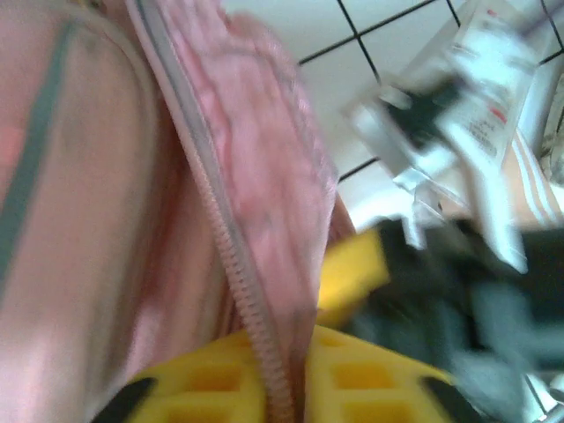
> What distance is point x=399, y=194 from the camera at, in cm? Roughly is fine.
about 30 cm
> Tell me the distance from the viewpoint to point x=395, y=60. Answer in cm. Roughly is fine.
about 30 cm
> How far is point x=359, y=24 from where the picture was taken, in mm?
about 297 mm
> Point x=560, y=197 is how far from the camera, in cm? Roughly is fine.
about 33 cm
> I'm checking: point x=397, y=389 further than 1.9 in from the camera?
yes
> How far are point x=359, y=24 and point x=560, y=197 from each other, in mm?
about 254 mm
